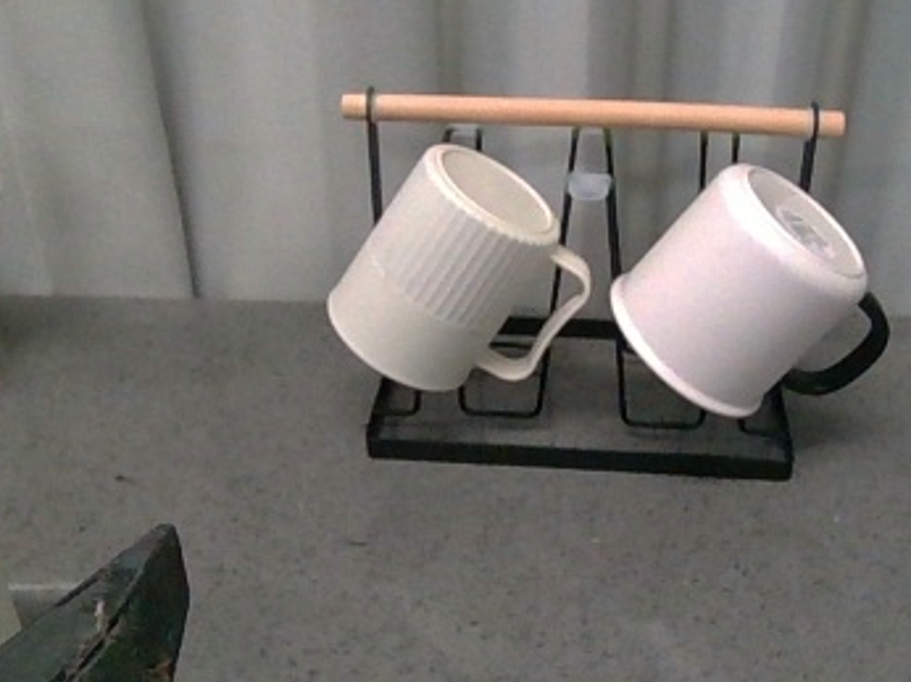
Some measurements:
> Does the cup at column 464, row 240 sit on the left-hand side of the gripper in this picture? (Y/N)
Y
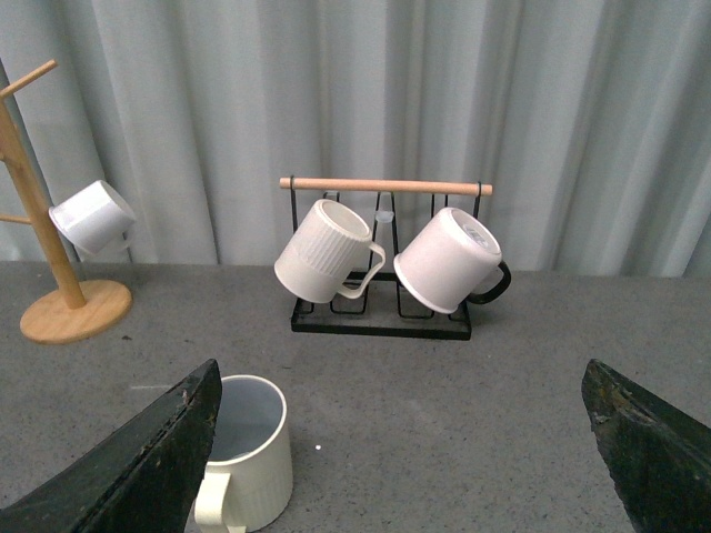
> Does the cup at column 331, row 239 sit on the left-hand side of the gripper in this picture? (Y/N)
Y
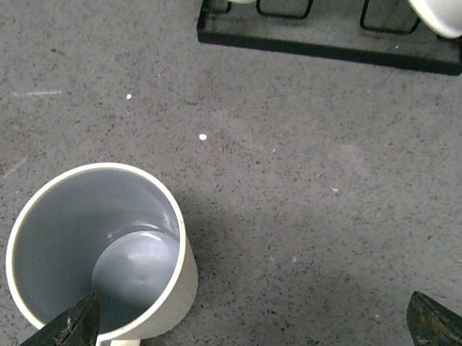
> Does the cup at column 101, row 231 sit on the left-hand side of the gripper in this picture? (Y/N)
Y
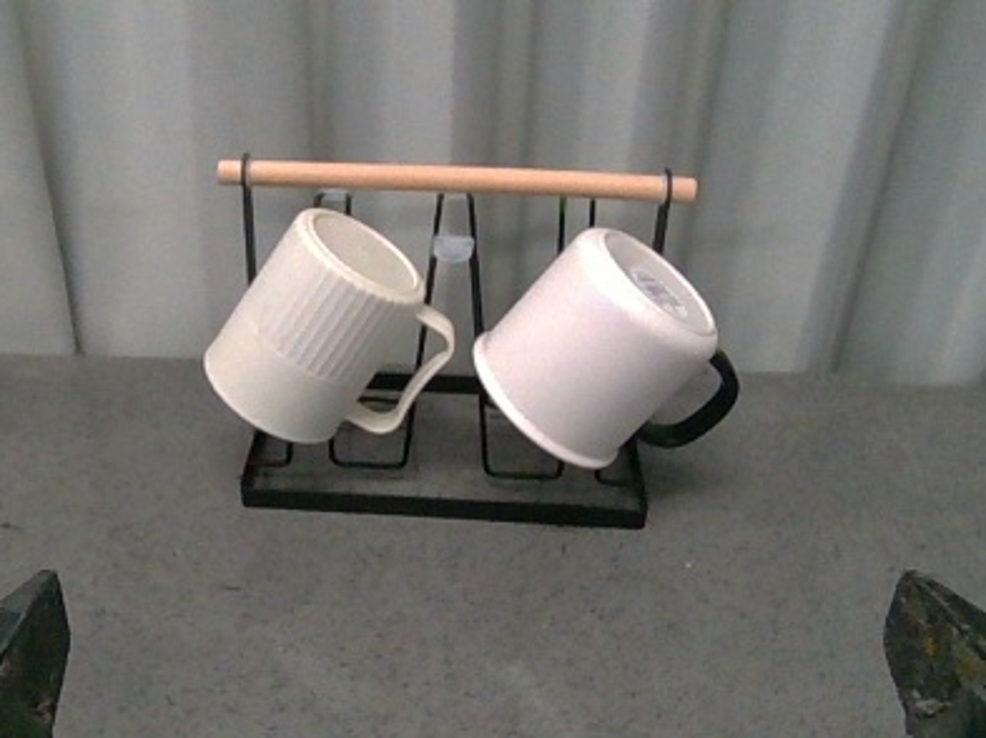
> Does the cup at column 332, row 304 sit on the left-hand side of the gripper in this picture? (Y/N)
Y
